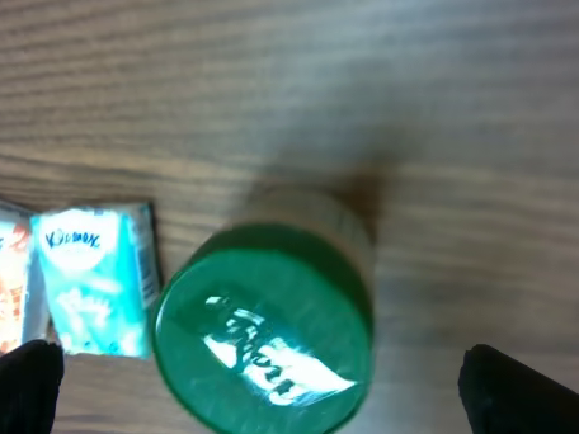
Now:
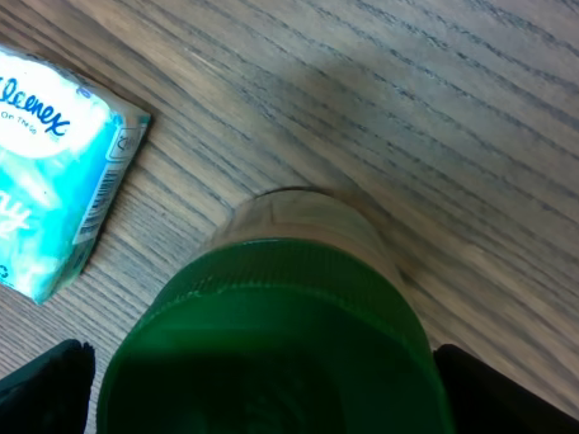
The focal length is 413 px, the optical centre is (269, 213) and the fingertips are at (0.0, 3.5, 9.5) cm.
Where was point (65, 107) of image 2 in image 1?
[93, 228]
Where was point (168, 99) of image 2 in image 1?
[154, 186]
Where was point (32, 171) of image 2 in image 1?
[96, 275]
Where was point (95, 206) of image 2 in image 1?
[144, 277]
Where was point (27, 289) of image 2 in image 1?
[133, 351]
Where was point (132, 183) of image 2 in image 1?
[163, 251]
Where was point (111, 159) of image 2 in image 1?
[135, 243]
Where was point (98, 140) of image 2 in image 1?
[121, 236]
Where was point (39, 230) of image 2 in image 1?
[119, 308]
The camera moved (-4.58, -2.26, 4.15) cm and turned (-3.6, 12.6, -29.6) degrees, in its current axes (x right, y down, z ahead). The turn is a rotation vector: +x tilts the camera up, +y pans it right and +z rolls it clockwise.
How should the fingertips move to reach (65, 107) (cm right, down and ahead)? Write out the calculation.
In image 1: (93, 228)
Lens distortion: small
Without the rotation = (93, 228) rotated by (3.6, -12.6, 29.6) degrees = (1, 77)
Shift in x = 1 - 65 = -64 px
Pixels from centre = 1 - 269 = -268 px
Depth = (focal length * move right - pixels from centre * move ahead) / shift = (413 * (-4.58) - (-268) * 4.15) / (-64) = (-1891.54 - (-1112.2)) / (-64) = -779.34 / (-64) = 12.2 cm
Right of the camera = (x - centre x) * depth / focal length = (65 - 269) * 12.2 / 413 = -6.0 cm
Down from the camera = (y - centre y) * depth / focal length = (107 - 213) * 12.2 / 413 = -3.1 cm
From the fingertips = (right, down, depth) - fingertips = (-6.0, -3.1, 12.2) - (0.0, 3.5, 9.5) = (-6.0, -6.6, 2.7) cm
Between the fingers? no
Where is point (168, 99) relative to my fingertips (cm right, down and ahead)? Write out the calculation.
In image 1: (154, 186)
Lens distortion: small
Without the rotation = (154, 186) rotated by (3.6, -12.6, 29.6) degrees = (90, 74)
Shift in x = 90 - 168 = -78 px
Pixels from centre = 90 - 269 = -179 px
Depth = (focal length * move right - pixels from centre * move ahead) / shift = (413 * (-4.58) - (-179) * 4.15) / (-78) = (-1891.54 - (-742.85)) / (-78) = -1148.69 / (-78) = 14.7 cm
Right of the camera = (x - centre x) * depth / focal length = (168 - 269) * 14.7 / 413 = -3.6 cm
Down from the camera = (y - centre y) * depth / focal length = (99 - 213) * 14.7 / 413 = -4.1 cm
From the fingertips = (right, down, depth) - fingertips = (-3.6, -4.1, 14.7) - (0.0, 3.5, 9.5) = (-3.6, -7.6, 5.2) cm
Between the fingers? no
